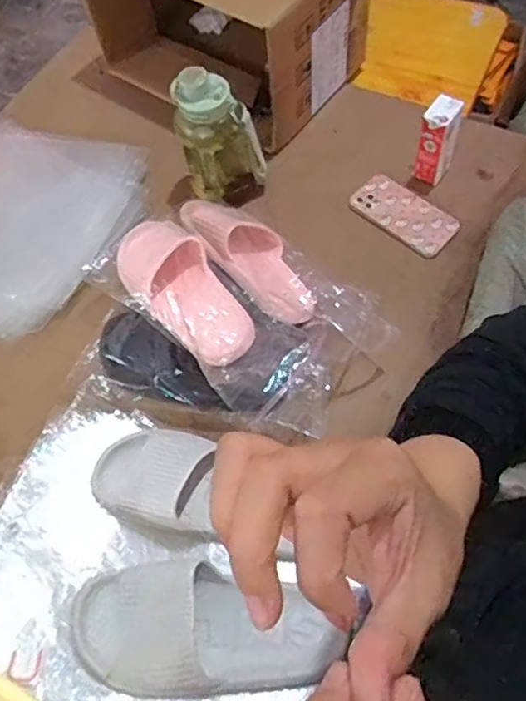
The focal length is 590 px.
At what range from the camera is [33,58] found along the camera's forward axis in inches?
75.09

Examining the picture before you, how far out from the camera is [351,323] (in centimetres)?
73.2

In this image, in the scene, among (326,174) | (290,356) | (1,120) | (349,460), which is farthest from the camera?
(1,120)

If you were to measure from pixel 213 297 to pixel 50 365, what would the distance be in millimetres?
264

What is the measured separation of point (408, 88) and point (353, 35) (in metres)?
0.141

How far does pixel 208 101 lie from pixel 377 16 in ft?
1.347

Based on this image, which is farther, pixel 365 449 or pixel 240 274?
pixel 240 274

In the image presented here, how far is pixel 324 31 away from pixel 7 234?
55.8 cm

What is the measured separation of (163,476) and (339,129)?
1.987 ft

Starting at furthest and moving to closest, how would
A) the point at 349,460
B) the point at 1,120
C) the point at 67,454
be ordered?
the point at 1,120, the point at 67,454, the point at 349,460

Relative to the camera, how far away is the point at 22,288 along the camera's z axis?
84.1cm

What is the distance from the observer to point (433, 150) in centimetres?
81.4

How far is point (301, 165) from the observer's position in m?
0.902

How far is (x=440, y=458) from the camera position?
0.297 meters

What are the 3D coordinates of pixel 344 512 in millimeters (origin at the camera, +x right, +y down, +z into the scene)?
(26, 51, 189)

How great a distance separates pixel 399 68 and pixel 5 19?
158.6 cm

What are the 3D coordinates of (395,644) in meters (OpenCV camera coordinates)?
(0.040, 0.088, 0.183)

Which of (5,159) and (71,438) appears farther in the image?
(5,159)

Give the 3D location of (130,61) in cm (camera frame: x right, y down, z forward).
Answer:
(-23.8, -51.7, 101.8)

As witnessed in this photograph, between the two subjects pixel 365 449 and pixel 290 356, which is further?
pixel 290 356

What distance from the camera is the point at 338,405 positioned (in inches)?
30.05

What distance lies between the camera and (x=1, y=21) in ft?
6.315

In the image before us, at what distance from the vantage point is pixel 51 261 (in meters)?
0.848
